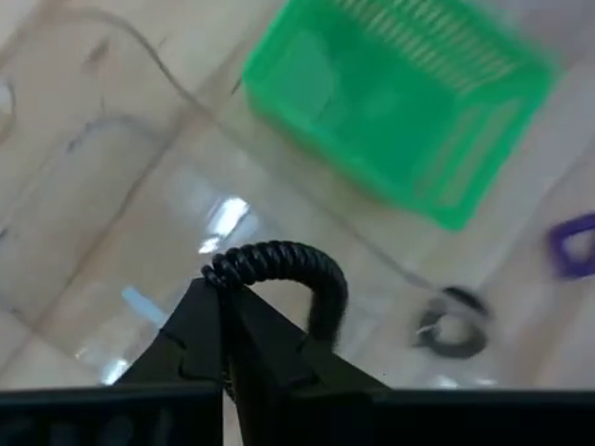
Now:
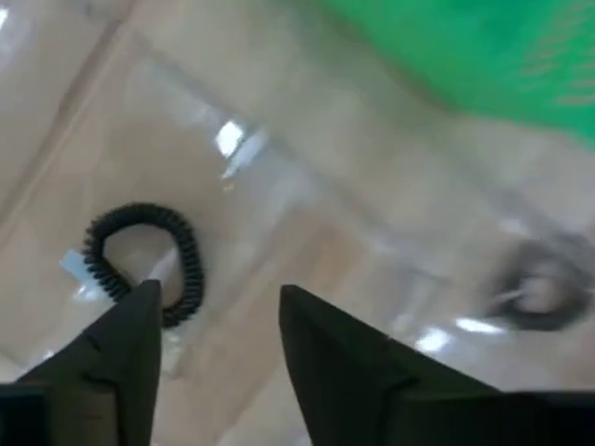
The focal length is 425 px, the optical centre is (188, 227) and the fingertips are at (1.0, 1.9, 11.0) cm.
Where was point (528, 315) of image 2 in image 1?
[445, 347]
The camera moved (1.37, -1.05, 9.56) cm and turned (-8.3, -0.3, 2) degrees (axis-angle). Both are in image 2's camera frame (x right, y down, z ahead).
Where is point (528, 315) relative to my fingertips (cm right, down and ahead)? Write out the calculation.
Same point in image 1: (445, 347)
Lens distortion: small
Without the rotation = (445, 347) rotated by (8.3, 0.3, -2) degrees = (444, 274)
Parallax in x = 444 − 528 = -84 px
Pixels from centre = 444 − 188 = 256 px
Depth = (focal length × move right − pixels from centre × move ahead) / parallax = (425 × 1.37 − 256 × 9.56) / (-84) = (582.25 − 2447.36) / (-84) = -1865.11 / (-84) = 22.2 cm
Right of the camera ≈ 18.0 cm
Down from the camera ≈ 4.7 cm
From the fingertips = (right, down, depth) − fingertips = (18.0, 4.7, 22.2) − (1.0, 1.9, 11.0) = (17.0, 2.8, 11.2) cm
Between the fingers? no
